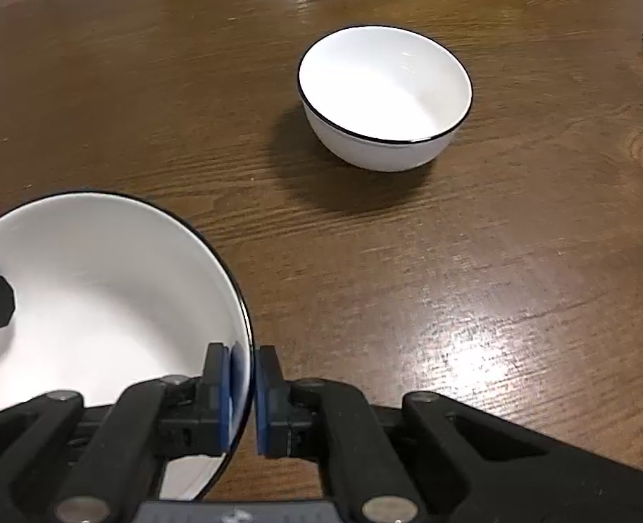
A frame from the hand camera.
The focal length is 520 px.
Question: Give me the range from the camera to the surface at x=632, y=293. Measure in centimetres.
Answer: 32.4 cm.

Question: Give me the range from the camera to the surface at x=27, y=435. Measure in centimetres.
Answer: 6.9 cm.

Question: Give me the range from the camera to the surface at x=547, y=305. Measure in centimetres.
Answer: 31.8 cm.

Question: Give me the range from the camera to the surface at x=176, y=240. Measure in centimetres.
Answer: 15.0 cm.

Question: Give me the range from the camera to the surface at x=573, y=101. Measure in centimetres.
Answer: 41.1 cm.

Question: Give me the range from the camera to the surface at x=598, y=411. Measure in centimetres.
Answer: 28.5 cm.

